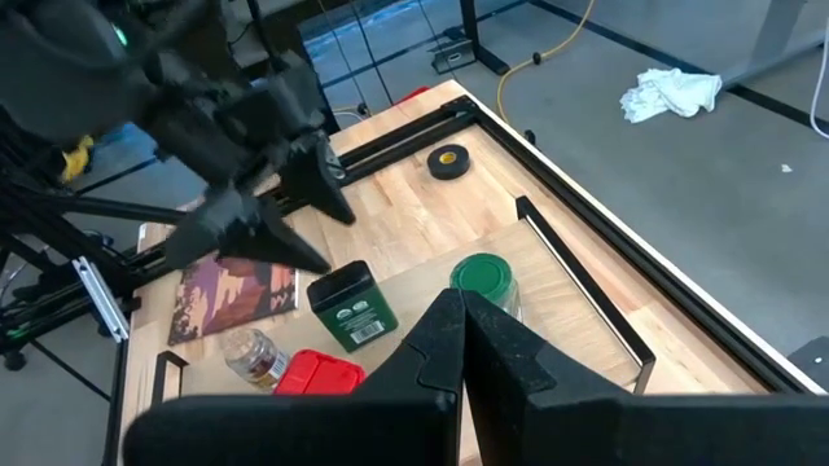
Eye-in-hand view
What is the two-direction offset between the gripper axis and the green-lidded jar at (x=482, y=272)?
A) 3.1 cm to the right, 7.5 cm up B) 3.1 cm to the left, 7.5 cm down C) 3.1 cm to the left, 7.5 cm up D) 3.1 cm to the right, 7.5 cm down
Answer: D) 3.1 cm to the right, 7.5 cm down
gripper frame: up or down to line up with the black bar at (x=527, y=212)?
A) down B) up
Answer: A) down
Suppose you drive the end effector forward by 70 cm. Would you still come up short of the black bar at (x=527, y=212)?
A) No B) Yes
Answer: A) No
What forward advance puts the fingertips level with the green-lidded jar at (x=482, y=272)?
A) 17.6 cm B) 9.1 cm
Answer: A) 17.6 cm
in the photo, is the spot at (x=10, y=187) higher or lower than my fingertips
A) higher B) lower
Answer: A) higher
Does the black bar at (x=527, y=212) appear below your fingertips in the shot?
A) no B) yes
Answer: A) no
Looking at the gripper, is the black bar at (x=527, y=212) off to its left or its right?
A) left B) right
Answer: B) right
